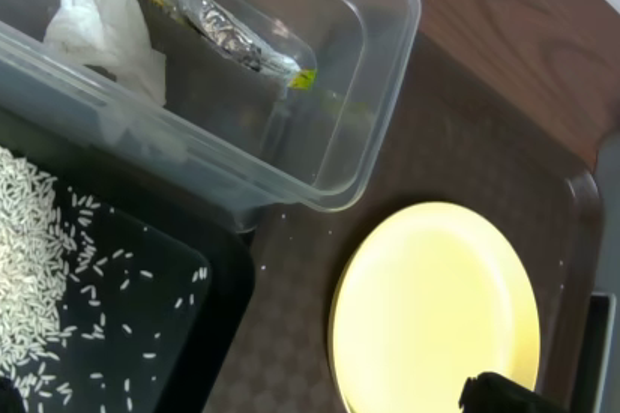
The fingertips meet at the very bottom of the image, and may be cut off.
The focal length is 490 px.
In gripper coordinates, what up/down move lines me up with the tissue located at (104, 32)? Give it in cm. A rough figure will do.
Up: 5 centimeters

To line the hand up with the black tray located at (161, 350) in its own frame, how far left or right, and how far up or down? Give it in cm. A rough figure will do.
Left: 4 centimeters; down: 11 centimeters

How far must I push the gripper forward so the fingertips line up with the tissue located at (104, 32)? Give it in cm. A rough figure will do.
20 centimeters

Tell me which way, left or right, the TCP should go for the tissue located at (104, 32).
Left

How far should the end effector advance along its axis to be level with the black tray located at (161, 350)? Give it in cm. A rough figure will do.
15 centimeters

